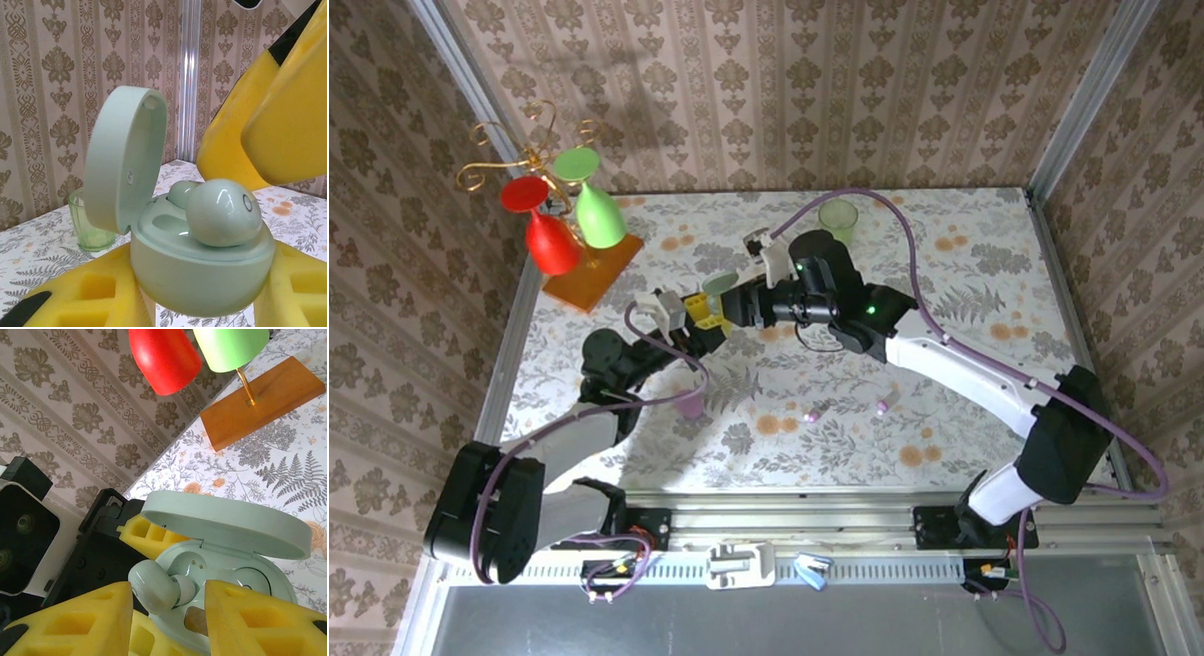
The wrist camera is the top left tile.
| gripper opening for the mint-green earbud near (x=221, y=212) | 1.9 cm. |
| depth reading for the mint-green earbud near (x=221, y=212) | 6.3 cm. |
